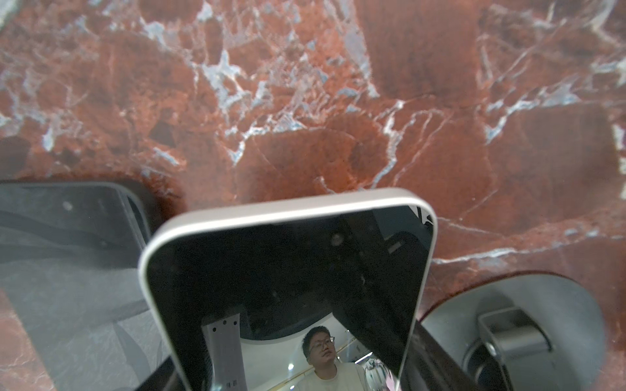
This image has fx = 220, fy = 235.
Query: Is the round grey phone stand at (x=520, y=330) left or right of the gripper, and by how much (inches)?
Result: 3.1 in right
